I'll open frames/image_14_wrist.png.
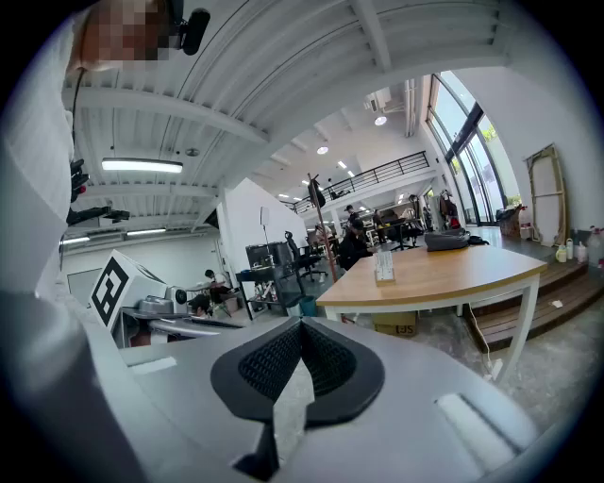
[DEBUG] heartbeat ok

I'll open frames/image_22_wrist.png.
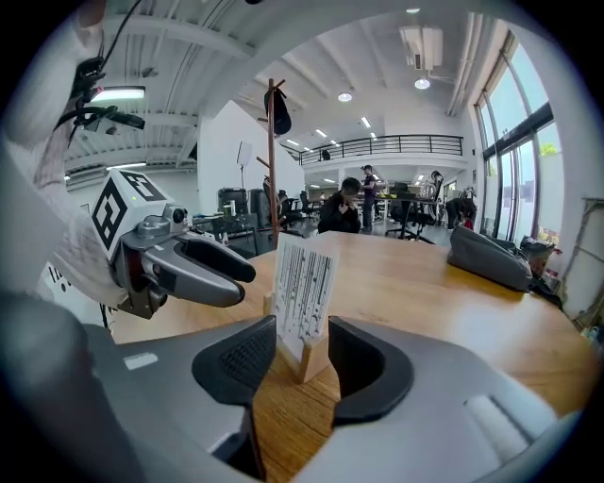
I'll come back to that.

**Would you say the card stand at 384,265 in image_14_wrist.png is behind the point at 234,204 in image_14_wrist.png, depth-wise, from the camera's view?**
no

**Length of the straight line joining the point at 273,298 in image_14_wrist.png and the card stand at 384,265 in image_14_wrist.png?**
Around 1.79 metres, point to point.

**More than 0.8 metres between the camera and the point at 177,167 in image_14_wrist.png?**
yes

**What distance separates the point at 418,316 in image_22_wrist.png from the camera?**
Looks like 0.20 metres.

